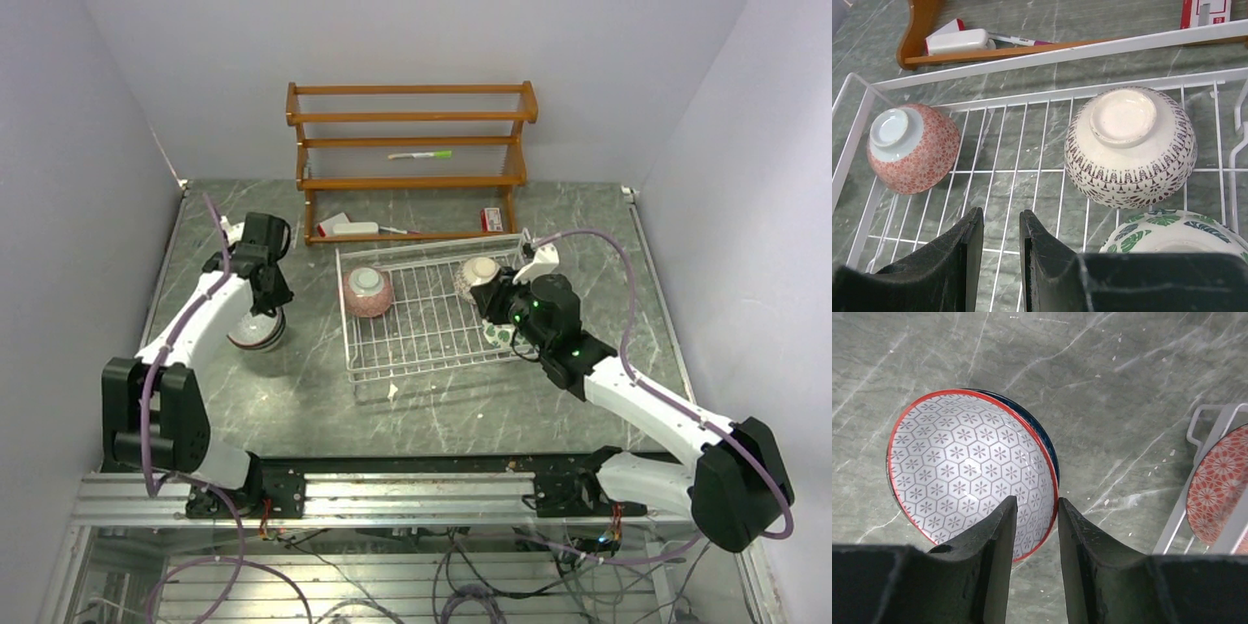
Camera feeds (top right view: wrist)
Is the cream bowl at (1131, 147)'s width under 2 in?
No.
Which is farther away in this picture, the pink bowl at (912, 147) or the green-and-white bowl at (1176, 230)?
The pink bowl.
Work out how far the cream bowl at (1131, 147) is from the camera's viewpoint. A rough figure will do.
22 cm.
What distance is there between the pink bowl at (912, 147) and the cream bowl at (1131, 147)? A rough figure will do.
22 cm.
